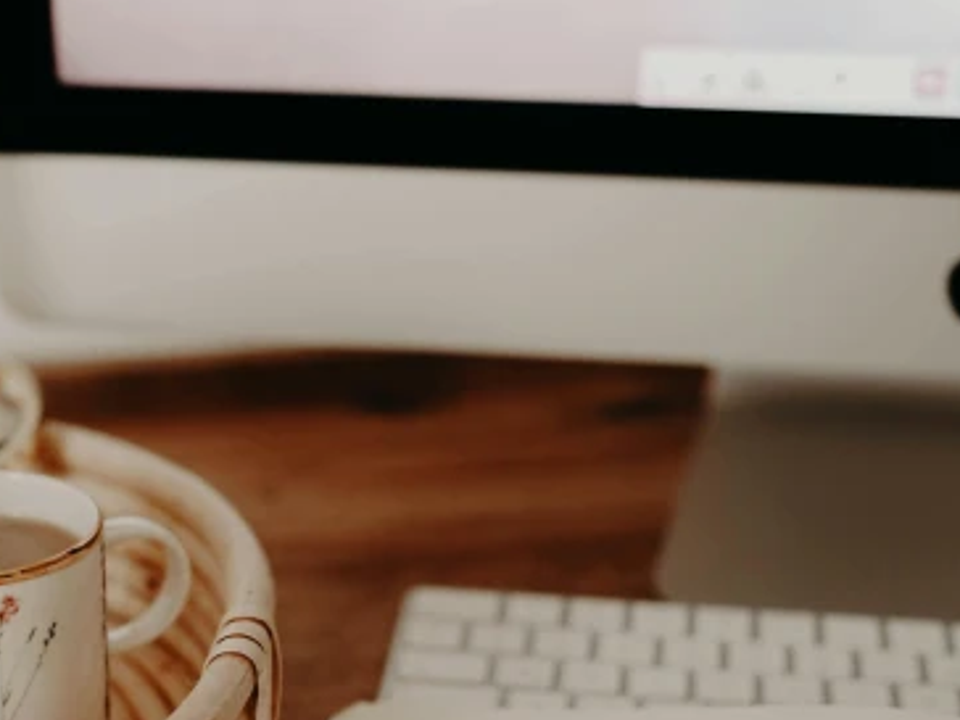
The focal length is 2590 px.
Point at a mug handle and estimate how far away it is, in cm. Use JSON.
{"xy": [170, 584], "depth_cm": 72.2}
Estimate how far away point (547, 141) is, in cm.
81.7
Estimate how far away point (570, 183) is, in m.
0.824
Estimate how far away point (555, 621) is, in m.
0.791
